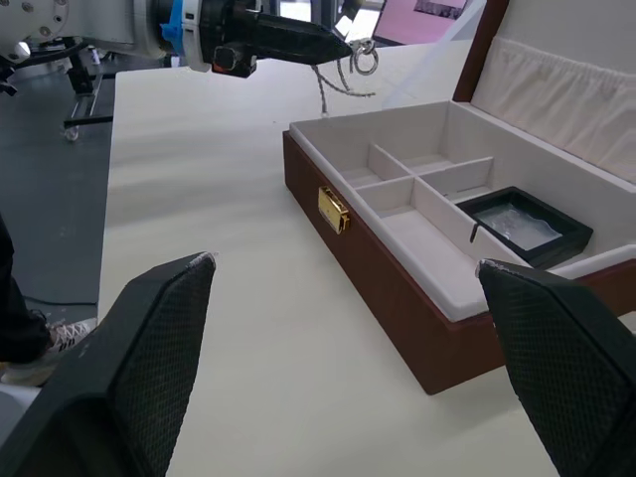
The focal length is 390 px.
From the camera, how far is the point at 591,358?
0.063m

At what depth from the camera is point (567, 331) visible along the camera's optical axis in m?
0.068

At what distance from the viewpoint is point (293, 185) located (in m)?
0.327

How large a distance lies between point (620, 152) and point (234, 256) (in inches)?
10.74

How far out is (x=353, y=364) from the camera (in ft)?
0.669

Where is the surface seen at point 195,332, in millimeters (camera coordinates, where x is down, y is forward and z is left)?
(21, 87, 27)

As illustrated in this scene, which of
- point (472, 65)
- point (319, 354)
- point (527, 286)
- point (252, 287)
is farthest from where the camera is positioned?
point (472, 65)

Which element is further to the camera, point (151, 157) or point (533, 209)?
point (151, 157)

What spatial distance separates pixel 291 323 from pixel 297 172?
13.1cm

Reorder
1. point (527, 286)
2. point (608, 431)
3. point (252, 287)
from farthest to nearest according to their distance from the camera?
point (252, 287) → point (527, 286) → point (608, 431)

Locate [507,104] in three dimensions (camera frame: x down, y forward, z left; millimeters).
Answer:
(-117, 332, -166)

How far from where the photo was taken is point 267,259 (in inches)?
10.65

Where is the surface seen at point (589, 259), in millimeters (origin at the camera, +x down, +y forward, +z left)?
(10, 182, -130)

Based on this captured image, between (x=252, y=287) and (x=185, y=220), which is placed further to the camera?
(x=185, y=220)

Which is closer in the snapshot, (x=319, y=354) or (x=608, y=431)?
(x=608, y=431)

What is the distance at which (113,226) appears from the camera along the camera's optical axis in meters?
0.302

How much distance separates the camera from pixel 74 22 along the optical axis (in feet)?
0.860

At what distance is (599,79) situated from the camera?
10.33 inches

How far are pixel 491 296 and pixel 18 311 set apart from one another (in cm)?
106.3

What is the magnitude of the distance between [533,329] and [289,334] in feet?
0.515

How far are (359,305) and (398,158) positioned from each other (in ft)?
0.593

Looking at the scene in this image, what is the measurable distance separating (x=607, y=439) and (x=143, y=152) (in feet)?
1.415

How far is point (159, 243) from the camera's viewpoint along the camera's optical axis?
0.285 metres
